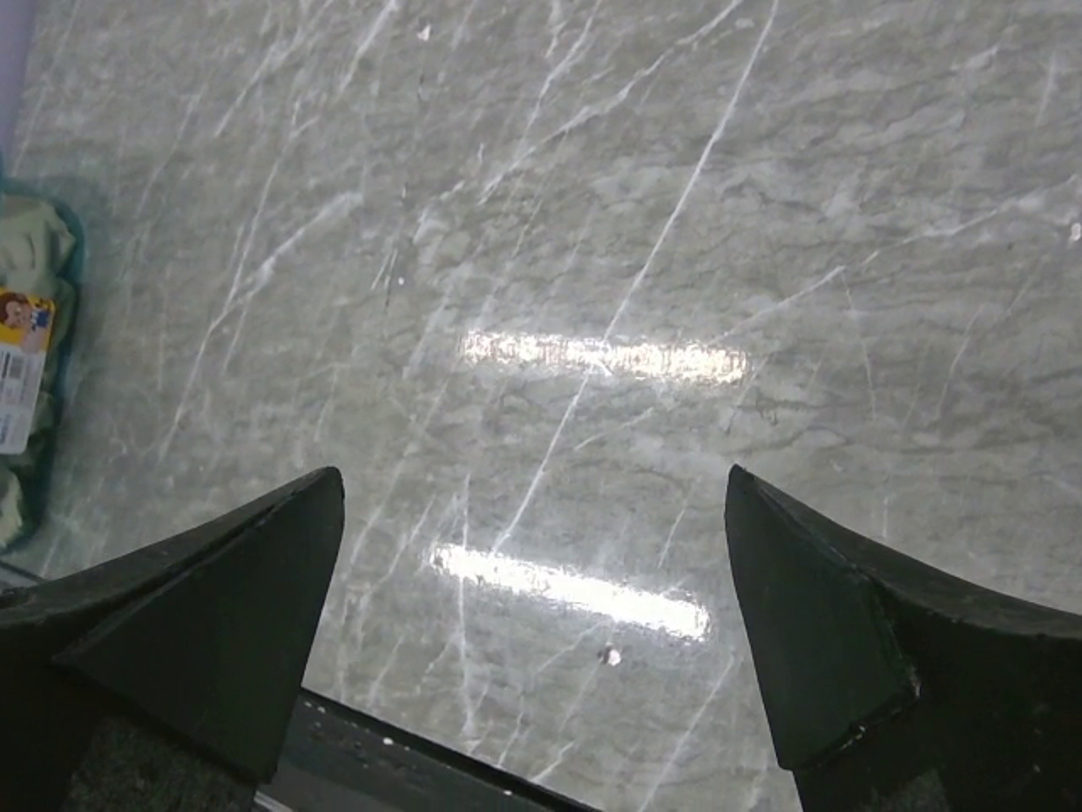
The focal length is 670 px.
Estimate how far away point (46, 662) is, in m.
0.06
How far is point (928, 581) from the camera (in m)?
0.09
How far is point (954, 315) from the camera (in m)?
0.27
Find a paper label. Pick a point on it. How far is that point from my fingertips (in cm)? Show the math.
Where the fingertips would meet: pixel (531, 485), depth ≈ 14.9 cm
Paper label: pixel (27, 313), depth ≈ 50.9 cm
Ahead = object depth - fingertip depth = 50.9 - 14.9 = 36.0 cm
Right of the fingertips ≈ -40.3 cm
Down from the fingertips ≈ -8.8 cm
Straight-line distance = sqrt(ahead^2 + right^2 + down^2) = sqrt(36.0^2 + (-40.3)^2 + (-8.8)^2) = 54.7 cm
